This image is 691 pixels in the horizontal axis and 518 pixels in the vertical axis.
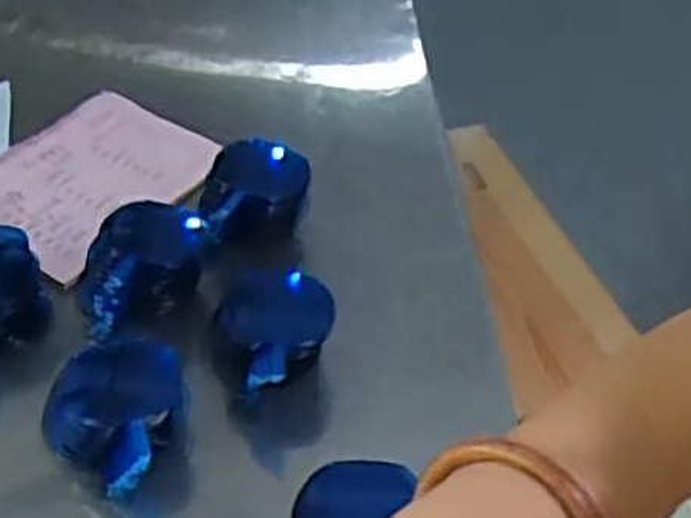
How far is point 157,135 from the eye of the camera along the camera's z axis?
75.3 centimetres

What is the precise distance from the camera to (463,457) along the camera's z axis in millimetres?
341

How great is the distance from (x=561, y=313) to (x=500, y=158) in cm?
24.0

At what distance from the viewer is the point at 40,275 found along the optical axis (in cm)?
64.1

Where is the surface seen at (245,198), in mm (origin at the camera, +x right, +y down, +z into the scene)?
(-66, -40, 648)

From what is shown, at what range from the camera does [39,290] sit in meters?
0.639

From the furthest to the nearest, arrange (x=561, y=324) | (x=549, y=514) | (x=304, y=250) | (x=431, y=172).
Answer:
1. (x=561, y=324)
2. (x=431, y=172)
3. (x=304, y=250)
4. (x=549, y=514)

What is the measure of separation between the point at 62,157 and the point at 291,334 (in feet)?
0.802

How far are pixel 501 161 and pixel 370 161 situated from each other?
1.011ft

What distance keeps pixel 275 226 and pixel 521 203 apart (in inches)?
15.80

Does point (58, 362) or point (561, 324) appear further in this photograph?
point (561, 324)

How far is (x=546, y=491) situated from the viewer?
1.057ft

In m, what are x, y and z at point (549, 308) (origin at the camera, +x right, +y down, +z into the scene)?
(0.176, 0.043, 0.852)

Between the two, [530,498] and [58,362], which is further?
[58,362]

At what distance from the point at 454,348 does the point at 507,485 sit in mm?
286

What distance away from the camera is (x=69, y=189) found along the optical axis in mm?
718

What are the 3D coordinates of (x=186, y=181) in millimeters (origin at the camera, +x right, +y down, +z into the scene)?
(-119, -58, 727)

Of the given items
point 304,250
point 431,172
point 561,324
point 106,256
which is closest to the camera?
point 106,256

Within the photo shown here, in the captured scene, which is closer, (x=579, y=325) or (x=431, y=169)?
(x=431, y=169)

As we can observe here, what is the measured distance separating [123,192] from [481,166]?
0.424m

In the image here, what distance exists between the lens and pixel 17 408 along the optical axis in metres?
0.600

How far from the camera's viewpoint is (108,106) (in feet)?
2.602

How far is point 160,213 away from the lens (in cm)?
66.0
